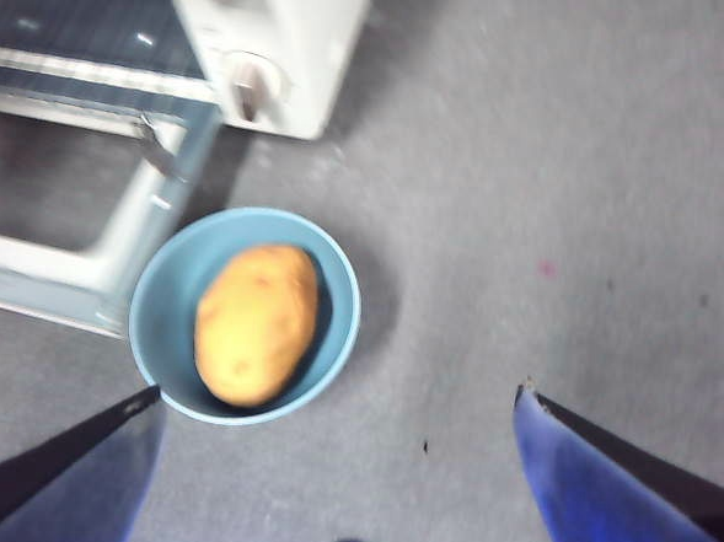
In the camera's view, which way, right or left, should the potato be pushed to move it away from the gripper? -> left
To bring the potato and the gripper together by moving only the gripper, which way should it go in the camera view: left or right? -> left
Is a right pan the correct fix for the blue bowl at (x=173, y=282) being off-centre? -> no
